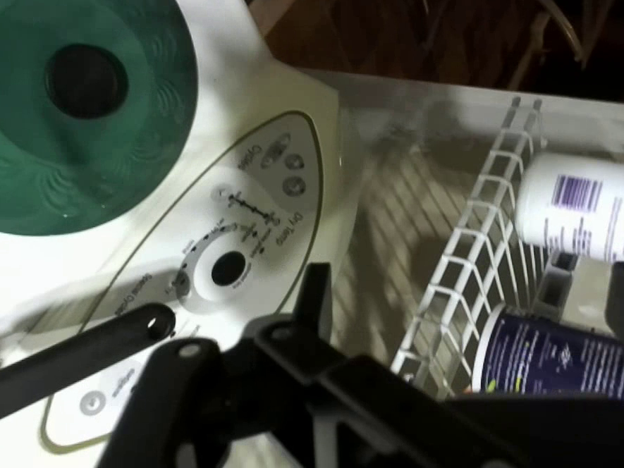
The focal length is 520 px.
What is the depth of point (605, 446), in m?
0.08
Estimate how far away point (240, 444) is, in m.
0.71
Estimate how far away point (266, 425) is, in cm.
11.5
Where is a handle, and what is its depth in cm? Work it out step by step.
Location: (9, 389)
Endpoints: (35, 353), (53, 393)
Size in the image = sqrt((53 - 35)**2 + (393 - 353)**2) = 44 px
Physical size ~ 2.6 cm
Depth = focal length * physical size / size in the image = 520 * 2.6 / 44 = 30.7 cm
